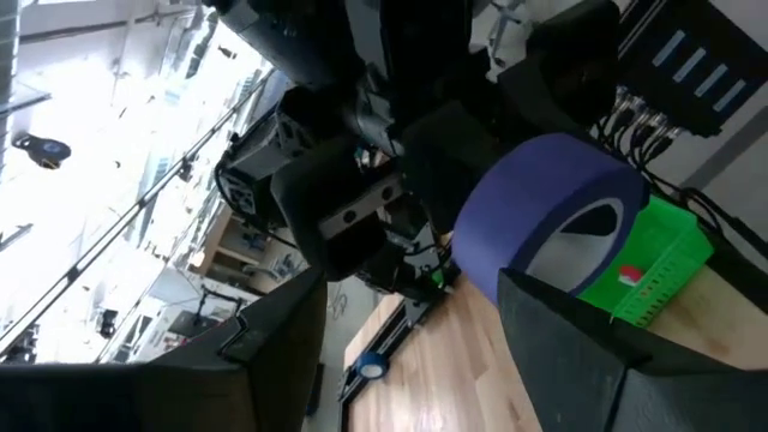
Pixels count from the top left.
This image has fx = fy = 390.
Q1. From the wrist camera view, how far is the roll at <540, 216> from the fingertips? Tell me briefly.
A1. Looks like 1.5 inches.

